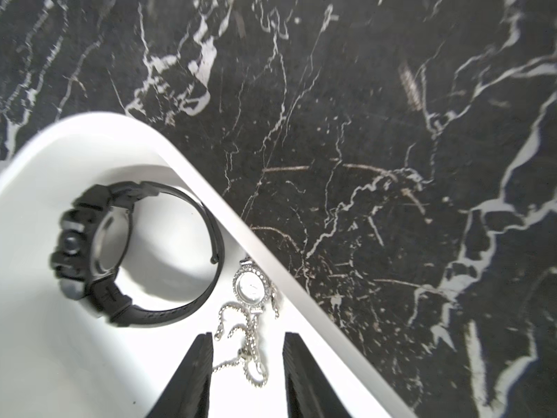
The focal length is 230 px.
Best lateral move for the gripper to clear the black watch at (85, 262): right.
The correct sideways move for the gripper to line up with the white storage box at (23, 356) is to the left.
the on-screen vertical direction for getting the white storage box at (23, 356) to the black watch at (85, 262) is up
